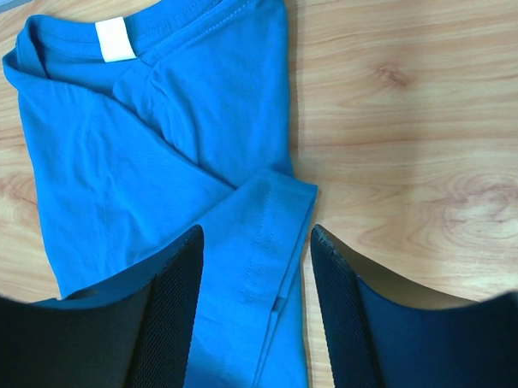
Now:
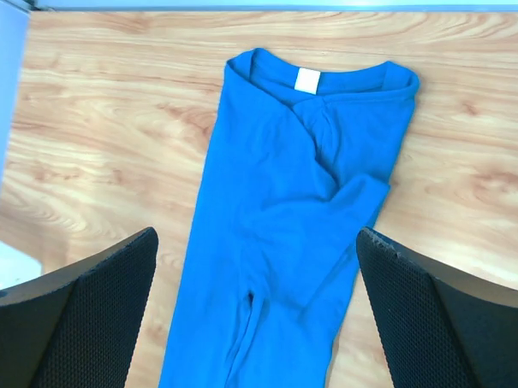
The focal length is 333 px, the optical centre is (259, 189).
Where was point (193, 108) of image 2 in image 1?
[14, 176]
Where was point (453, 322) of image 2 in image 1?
on the gripper
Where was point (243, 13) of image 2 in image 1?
[14, 12]
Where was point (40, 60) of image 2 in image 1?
out of view
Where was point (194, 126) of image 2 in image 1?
[25, 203]
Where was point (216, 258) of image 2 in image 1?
hidden
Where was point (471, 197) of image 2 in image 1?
[437, 241]
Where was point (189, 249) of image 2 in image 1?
hidden
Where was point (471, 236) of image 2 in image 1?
hidden
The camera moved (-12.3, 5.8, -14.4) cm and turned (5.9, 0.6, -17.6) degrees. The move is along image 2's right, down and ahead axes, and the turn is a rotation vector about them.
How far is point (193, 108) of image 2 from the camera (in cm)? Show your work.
Match in image 1: (14, 176)
Lens distortion: small
Without the rotation = (14, 176) rotated by (-5.9, -0.6, 17.6) degrees = (21, 136)
Shift in x = 21 - 193 = -172 px
Pixels from centre = 21 - 259 = -238 px
Depth = (focal length · move right - pixels from centre · move ahead) / shift = (333 · (-12.3) - (-238) · (-14.4)) / (-172) = (-4095.9 - 3427.2) / (-172) = -7523.1 / (-172) = 43.7 cm
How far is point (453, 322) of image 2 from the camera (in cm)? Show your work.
Match in image 1: it moves with the camera, so can't triangulate
Depth ≈ 7.6 cm
